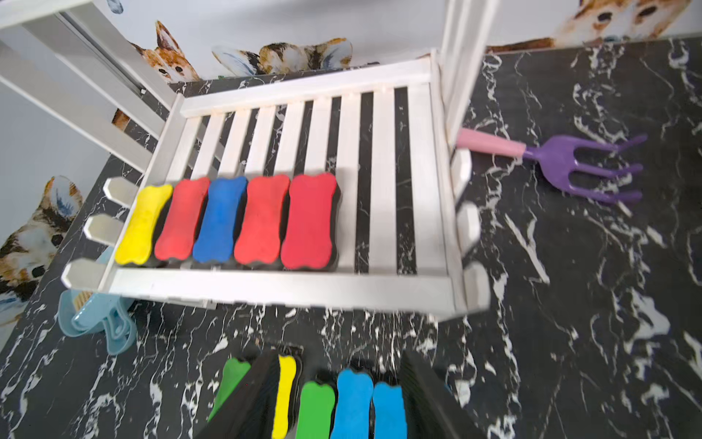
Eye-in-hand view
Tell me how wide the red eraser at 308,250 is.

approx. 36 mm

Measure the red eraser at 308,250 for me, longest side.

approx. 70 mm

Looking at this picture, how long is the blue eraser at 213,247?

approx. 68 mm

